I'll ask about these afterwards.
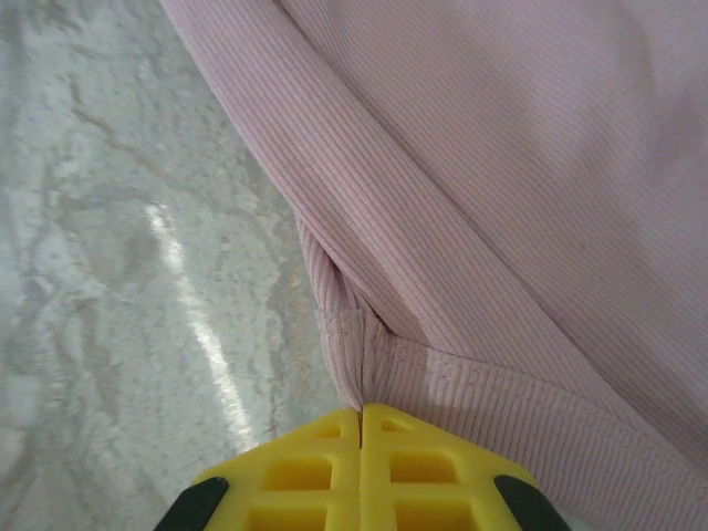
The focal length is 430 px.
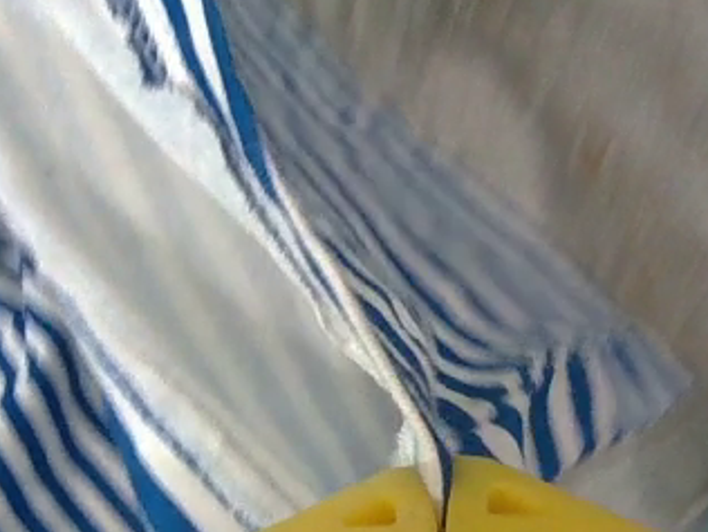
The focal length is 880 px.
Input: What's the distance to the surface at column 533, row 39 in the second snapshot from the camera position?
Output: 30.1 cm
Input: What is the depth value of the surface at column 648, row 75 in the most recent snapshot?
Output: 29.4 cm
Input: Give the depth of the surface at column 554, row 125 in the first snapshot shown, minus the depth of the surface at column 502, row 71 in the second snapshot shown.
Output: -17.7 cm
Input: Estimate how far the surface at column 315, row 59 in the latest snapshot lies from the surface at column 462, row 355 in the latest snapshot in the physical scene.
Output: 12.0 cm
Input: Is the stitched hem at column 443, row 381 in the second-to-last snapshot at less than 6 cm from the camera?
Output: no
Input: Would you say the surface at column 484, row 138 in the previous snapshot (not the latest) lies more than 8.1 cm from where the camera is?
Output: yes
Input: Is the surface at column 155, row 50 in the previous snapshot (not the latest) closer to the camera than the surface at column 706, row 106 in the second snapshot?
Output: yes
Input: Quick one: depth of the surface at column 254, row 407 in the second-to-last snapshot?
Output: 12.2 cm
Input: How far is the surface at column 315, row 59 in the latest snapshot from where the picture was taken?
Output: 29.7 cm
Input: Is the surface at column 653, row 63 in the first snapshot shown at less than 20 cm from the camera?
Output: yes
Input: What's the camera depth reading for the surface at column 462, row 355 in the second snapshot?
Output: 23.6 cm
